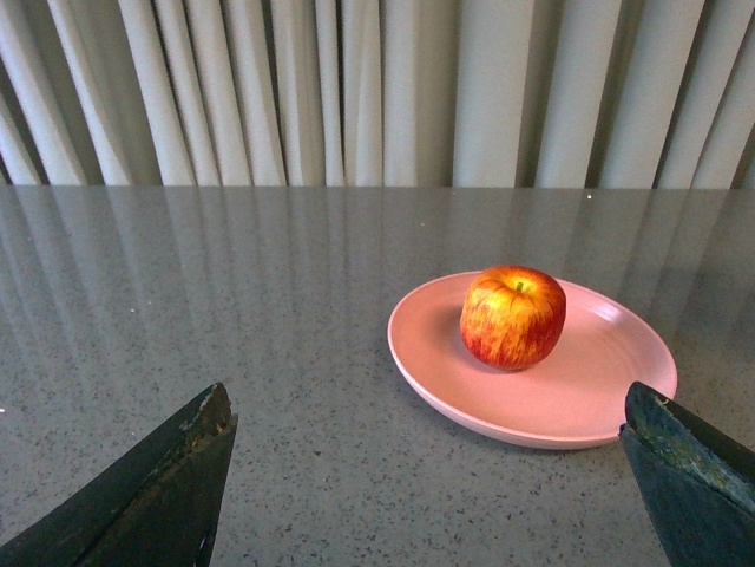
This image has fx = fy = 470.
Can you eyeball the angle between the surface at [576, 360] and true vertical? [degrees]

86°.

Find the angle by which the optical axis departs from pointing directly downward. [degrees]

61°.

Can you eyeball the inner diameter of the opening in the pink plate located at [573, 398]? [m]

0.18 m.

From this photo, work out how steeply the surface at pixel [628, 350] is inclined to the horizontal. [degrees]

39°.

